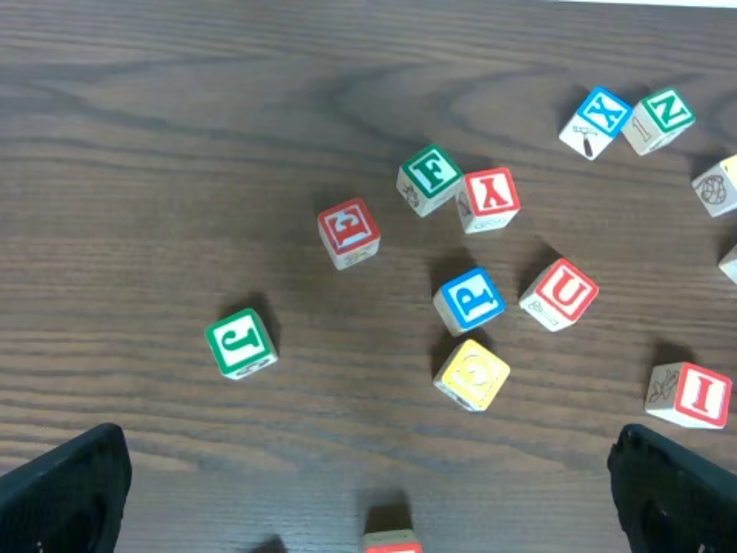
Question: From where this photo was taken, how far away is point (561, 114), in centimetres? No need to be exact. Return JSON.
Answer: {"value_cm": 37}

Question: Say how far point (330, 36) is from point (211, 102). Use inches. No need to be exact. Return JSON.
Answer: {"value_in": 4}

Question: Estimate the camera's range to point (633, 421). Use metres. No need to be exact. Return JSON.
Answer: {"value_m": 0.31}

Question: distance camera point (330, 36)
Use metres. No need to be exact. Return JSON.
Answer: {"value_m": 0.38}

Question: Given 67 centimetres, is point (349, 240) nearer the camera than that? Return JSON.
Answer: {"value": true}

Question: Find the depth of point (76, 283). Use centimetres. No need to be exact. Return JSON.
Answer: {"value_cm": 32}

